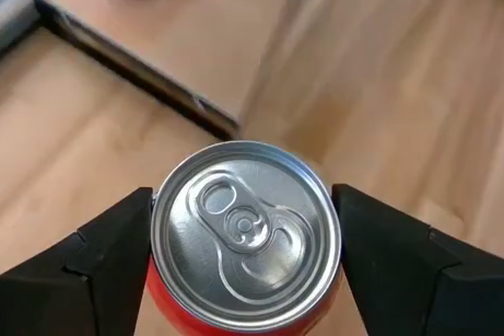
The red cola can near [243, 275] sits 2.5 centimetres from the gripper's fingertips.
